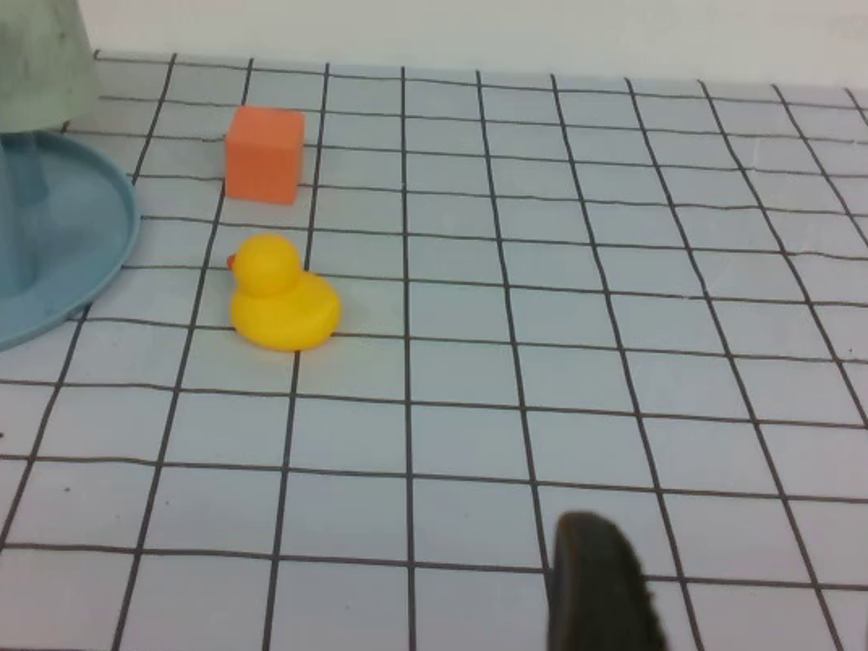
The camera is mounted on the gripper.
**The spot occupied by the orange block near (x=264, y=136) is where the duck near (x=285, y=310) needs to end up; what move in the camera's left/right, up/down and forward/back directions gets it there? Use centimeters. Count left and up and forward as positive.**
[1.7, 9.3, 8.5]

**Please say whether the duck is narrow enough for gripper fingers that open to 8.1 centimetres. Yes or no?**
yes

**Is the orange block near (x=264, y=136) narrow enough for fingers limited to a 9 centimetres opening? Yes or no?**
yes

